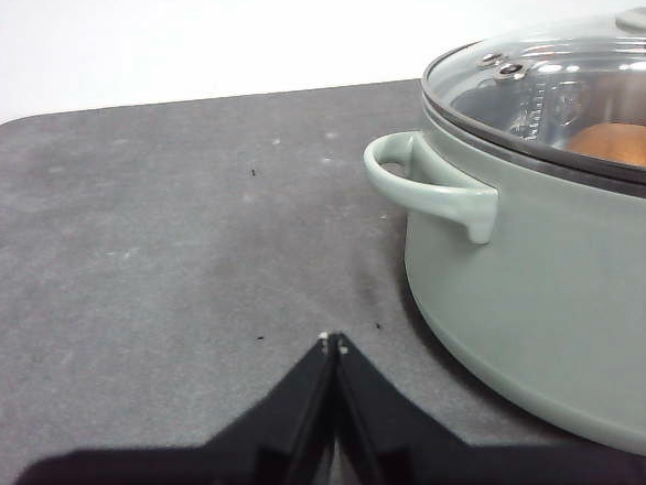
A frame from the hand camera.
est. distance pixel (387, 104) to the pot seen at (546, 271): 519 millimetres
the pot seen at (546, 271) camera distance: 192 millimetres
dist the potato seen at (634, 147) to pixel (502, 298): 132 millimetres
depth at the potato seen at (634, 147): 270 millimetres
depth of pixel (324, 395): 104 millimetres
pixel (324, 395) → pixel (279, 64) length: 693 millimetres
